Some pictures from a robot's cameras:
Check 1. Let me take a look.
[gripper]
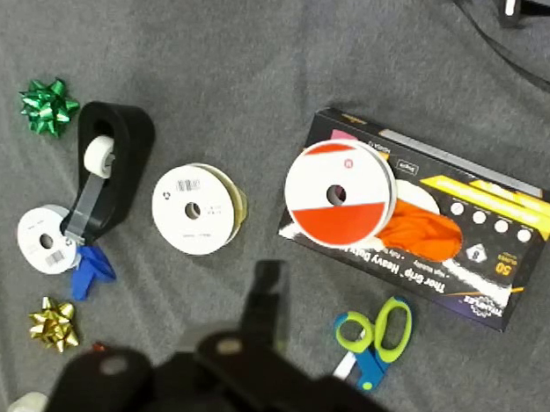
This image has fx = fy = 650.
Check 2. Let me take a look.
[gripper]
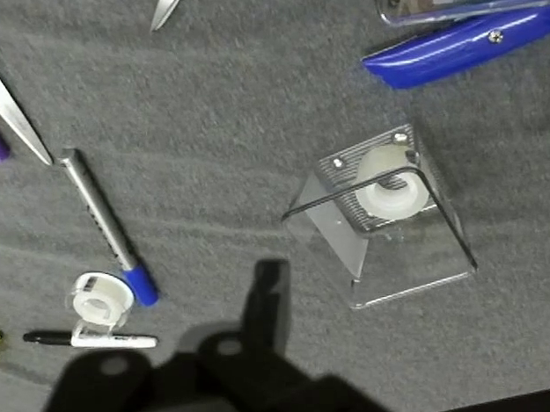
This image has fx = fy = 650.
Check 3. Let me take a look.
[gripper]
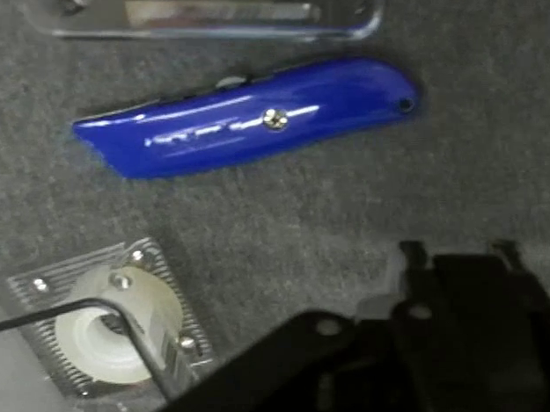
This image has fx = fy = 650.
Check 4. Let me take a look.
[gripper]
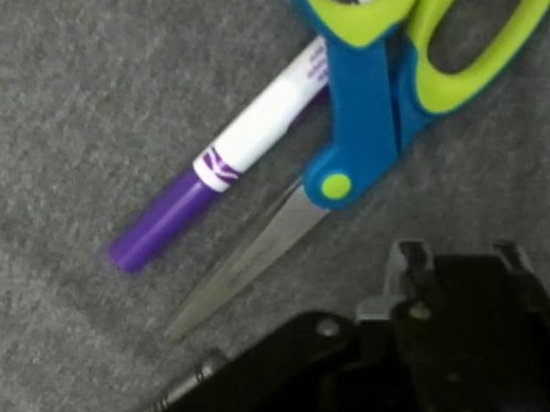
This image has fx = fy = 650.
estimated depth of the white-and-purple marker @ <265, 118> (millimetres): 210
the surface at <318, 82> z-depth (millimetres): 203
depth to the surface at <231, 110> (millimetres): 224
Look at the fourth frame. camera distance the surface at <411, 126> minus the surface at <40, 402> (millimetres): -75
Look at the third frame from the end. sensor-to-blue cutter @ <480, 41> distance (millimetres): 390
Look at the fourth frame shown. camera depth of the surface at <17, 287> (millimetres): 259
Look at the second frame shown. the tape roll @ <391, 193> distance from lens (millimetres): 464
